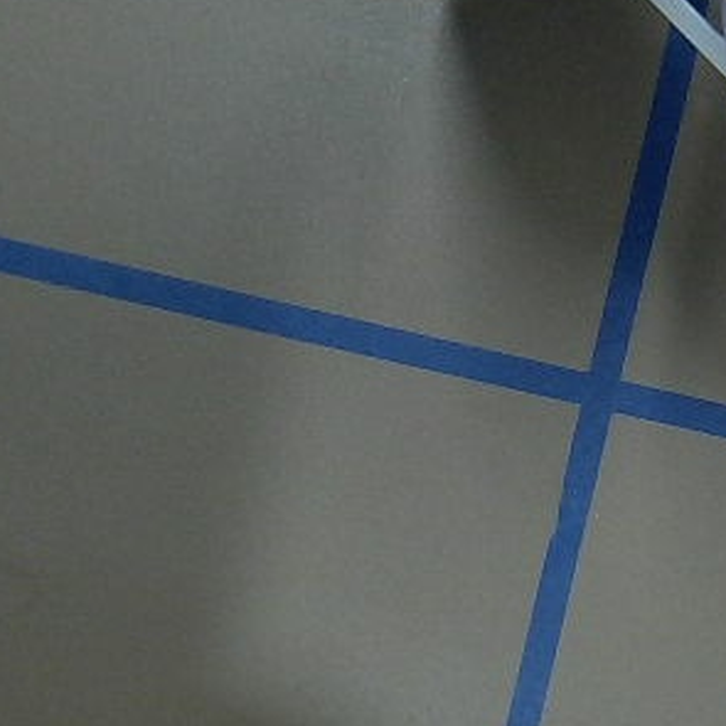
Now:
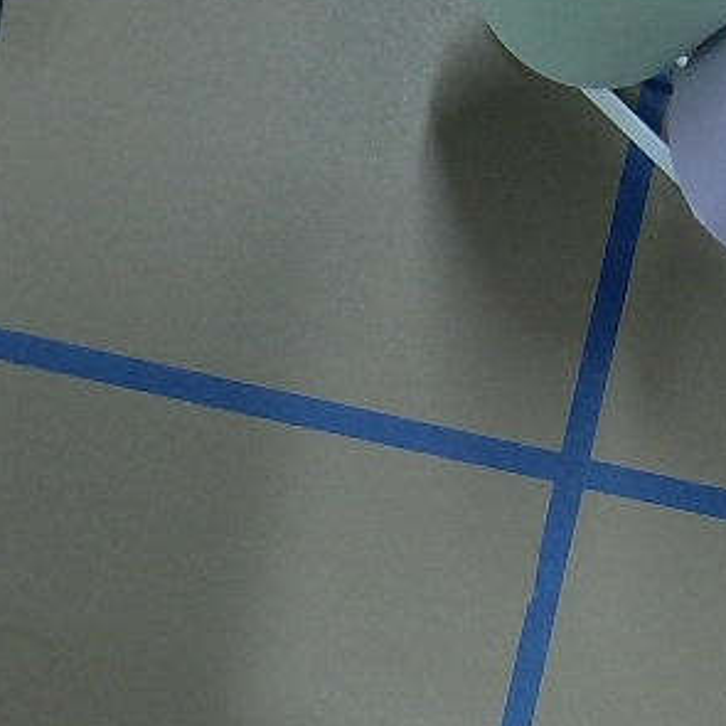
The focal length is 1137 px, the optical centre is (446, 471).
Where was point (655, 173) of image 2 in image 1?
[698, 61]
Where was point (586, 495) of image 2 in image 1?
[616, 420]
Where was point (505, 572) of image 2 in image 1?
[526, 503]
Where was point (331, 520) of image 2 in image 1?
[336, 445]
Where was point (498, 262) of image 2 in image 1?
[522, 160]
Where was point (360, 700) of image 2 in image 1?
[368, 639]
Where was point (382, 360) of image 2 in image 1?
[393, 269]
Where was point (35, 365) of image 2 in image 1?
[10, 271]
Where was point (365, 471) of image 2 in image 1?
[374, 391]
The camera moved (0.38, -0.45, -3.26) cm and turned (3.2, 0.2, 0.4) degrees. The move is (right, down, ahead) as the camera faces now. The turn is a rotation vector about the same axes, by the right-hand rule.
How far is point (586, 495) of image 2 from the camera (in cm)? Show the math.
In image 1: (616, 420)
Lens distortion: small
Corrected for the turn = (616, 420) rotated by (-3.2, -0.2, -0.4) degrees = (612, 482)
Shift in x = 612 − 586 = 26 px
Pixels from centre = 612 − 446 = 166 px
Depth = (focal length × move right − pixels from centre × move ahead) ÷ shift = (1137 × 0.38 − 166 × (-3.26)) ÷ 26 = (432.06 − (-541.16)) ÷ 26 = 973.22 ÷ 26 = 37.4 cm
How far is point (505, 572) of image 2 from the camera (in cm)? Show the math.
In image 1: (526, 503)
Lens distortion: small
Corrected for the turn = (526, 503) rotated by (-3.2, -0.2, -0.4) degrees = (523, 566)
Shift in x = 523 − 505 = 18 px
Pixels from centre = 523 − 446 = 77 px
Depth = (focal length × move right − pixels from centre × move ahead) ÷ shift = (1137 × 0.38 − 77 × (-3.26)) ÷ 18 = (432.06 − (-251.02)) ÷ 18 = 683.08 ÷ 18 = 37.9 cm
